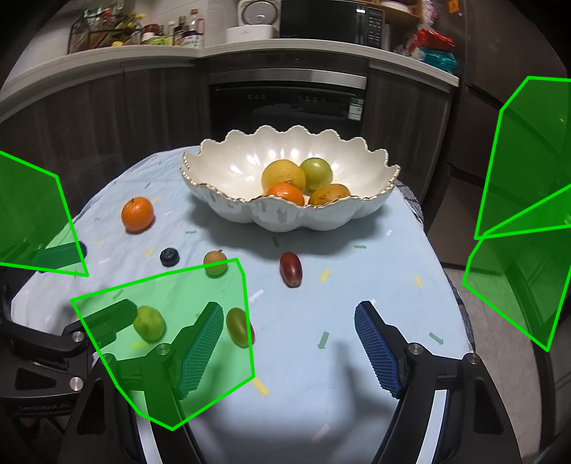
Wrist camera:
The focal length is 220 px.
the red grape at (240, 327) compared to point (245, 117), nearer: the red grape at (240, 327)
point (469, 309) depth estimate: 69.6cm
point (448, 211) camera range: 69.1cm
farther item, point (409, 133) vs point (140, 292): point (409, 133)
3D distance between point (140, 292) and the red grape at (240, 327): 11.0cm
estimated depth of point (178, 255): 20.2cm
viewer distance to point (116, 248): 20.9cm
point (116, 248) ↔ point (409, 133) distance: 89.8cm
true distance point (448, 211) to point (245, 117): 87.3cm
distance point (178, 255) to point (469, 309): 107.2cm
